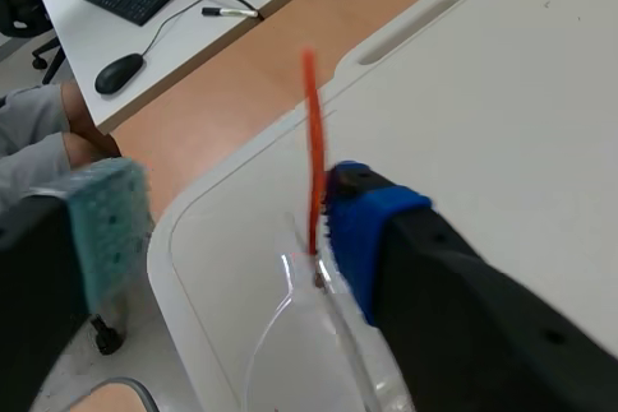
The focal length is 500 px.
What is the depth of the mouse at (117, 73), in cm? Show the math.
Actual span ~ 10.3 cm
Edges: (96, 90), (141, 56)
Span in the image = sqrt((141 - 96)**2 + (90 - 56)**2) = 56 px
Distance from the camera = focal length * actual span / span in the image = 500 * 10.3 / 56 = 92.0 cm
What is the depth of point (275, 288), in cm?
30.9
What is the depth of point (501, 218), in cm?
28.5
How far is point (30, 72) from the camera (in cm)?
272.1
